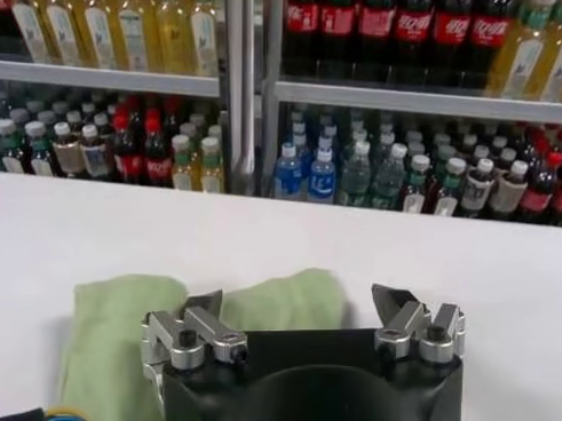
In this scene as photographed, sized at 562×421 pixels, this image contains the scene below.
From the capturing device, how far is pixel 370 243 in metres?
0.272

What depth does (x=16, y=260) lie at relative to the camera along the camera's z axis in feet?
0.801

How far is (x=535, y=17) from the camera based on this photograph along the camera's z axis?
0.672m

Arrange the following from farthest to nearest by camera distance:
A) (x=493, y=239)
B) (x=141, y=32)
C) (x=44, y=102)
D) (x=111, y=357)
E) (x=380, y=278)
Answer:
(x=44, y=102), (x=141, y=32), (x=493, y=239), (x=380, y=278), (x=111, y=357)

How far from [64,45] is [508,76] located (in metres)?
0.897

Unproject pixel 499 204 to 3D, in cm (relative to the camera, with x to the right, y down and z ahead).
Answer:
(50.3, -1.4, 85.5)

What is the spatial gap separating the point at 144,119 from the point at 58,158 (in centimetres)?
22.4

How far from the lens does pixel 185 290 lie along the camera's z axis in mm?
230

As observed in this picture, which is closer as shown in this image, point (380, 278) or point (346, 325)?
point (346, 325)

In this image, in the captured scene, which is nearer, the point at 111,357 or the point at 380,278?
the point at 111,357

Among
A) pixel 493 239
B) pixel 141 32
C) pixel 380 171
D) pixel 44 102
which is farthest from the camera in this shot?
pixel 44 102

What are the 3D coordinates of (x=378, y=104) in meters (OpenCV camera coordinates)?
(0.198, -0.215, 0.768)

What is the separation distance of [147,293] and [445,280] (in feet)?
0.620

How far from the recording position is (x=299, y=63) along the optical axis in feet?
2.530

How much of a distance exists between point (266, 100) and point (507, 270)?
600 millimetres

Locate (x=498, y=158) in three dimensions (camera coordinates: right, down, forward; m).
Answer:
(0.504, -0.120, 0.862)

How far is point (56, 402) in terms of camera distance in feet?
0.572

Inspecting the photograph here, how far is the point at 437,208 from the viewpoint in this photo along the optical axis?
890mm

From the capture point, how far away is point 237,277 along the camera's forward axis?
0.788 ft

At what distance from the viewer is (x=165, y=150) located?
0.895 meters

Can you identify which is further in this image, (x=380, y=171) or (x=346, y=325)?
(x=380, y=171)

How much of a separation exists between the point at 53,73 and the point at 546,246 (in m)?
0.912

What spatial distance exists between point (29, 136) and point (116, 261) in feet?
2.883
